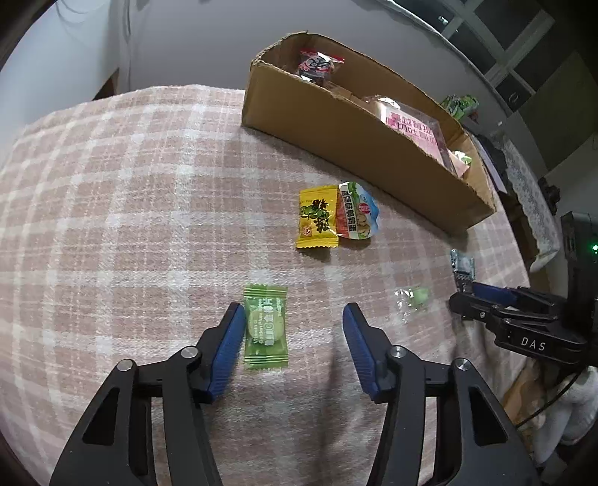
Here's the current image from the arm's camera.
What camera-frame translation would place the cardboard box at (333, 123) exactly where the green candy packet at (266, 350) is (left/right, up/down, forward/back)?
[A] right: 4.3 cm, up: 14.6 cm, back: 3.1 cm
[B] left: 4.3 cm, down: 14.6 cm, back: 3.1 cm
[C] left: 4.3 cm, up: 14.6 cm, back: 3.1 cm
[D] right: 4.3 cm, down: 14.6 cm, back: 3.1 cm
B
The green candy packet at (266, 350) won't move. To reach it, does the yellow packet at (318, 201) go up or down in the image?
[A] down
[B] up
A
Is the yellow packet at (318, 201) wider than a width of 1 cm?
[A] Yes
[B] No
A
